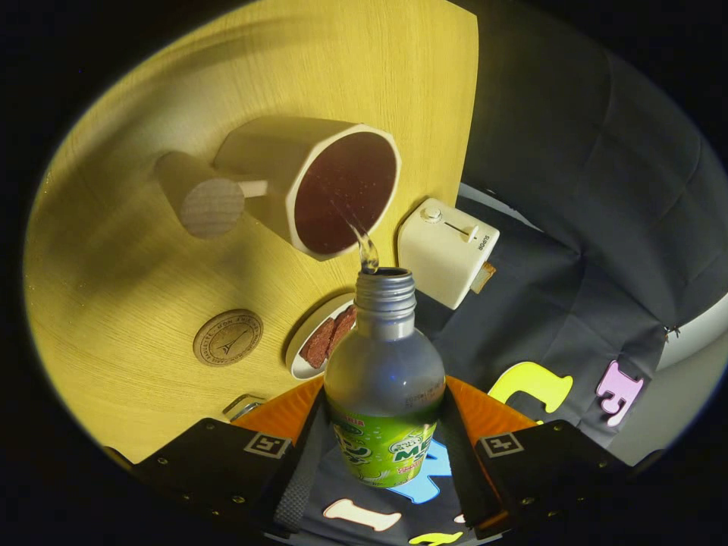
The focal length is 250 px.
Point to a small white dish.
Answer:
[310,345]

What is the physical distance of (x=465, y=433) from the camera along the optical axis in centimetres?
7.4

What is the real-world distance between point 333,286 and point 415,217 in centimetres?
20.2

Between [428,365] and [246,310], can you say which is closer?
[428,365]

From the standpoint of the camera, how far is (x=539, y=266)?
766 mm

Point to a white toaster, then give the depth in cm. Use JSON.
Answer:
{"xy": [447, 250], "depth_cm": 39.9}

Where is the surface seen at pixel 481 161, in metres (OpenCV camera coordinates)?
(0.435, -0.495, 0.783)

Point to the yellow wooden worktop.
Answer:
[140,250]

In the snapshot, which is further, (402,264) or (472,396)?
(402,264)

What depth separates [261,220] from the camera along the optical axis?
11.8 centimetres

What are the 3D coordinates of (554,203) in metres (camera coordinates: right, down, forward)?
(0.692, -0.308, 0.685)

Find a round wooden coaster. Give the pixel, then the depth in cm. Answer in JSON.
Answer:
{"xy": [228, 338], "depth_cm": 24.5}

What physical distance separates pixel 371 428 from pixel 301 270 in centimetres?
23.6

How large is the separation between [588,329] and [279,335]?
1.006m

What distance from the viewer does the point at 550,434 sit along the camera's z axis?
53 millimetres

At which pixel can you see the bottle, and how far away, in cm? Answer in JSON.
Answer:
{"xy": [384, 380], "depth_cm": 9.5}

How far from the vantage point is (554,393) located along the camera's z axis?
0.544m

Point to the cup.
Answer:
[322, 186]

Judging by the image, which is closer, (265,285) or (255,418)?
(255,418)

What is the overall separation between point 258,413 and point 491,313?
767mm

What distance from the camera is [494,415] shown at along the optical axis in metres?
0.082

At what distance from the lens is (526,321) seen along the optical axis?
0.677 metres

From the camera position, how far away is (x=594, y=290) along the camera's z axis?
684 millimetres
